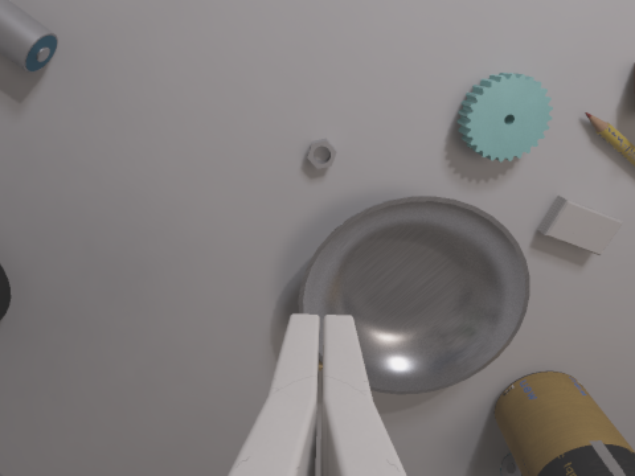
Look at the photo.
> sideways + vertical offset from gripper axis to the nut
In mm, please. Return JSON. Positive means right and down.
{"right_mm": -6, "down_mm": -12}
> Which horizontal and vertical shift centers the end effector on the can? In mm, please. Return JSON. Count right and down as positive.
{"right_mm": 161, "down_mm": 164}
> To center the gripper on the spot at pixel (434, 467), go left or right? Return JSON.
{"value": "right"}
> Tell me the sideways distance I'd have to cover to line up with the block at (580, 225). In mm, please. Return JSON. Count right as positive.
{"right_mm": 166}
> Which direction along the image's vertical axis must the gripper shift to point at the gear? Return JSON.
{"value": "up"}
